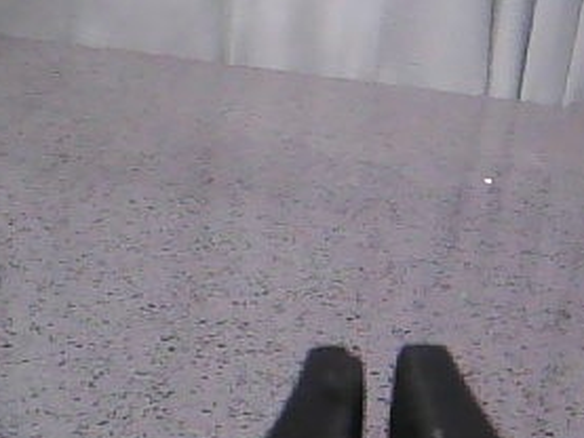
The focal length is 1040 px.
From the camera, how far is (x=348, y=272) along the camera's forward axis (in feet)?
1.467

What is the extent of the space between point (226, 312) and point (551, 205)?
0.230m

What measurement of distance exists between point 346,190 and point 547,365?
186 mm

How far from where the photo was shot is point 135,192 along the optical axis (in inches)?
20.20

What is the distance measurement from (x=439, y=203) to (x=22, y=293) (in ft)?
0.741

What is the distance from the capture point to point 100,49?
778 millimetres

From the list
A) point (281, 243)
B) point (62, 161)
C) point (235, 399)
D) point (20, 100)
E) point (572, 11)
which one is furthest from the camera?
point (572, 11)

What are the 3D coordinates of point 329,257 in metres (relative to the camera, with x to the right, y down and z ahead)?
(0.017, 0.017, 0.460)

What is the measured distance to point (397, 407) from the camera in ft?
0.345

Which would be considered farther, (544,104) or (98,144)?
(544,104)

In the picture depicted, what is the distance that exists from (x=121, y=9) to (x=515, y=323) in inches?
18.28

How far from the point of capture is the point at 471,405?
0.100 meters

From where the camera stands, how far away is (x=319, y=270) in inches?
17.59

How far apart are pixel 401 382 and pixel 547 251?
40.4cm

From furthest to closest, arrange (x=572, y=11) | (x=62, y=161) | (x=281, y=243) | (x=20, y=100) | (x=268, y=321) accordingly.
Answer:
(x=572, y=11) → (x=20, y=100) → (x=62, y=161) → (x=281, y=243) → (x=268, y=321)

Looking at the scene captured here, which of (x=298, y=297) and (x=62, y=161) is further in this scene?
(x=62, y=161)

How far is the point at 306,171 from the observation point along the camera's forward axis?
56.9 cm

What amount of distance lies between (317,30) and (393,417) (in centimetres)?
69.1

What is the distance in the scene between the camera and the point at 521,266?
47.2 cm

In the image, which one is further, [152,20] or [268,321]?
[152,20]

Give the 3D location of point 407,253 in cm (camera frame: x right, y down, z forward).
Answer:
(5.3, 1.6, 47.3)

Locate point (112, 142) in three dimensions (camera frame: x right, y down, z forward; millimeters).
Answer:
(-98, -43, 581)

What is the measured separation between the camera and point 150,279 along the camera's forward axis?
1.395ft
